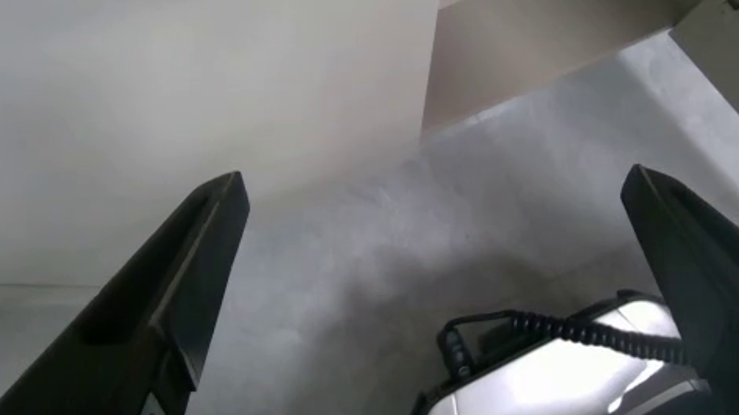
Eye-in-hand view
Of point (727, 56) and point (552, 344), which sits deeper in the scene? point (727, 56)
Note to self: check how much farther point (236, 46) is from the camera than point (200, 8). about 0.036 m
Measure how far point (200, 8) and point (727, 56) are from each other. about 0.603 m
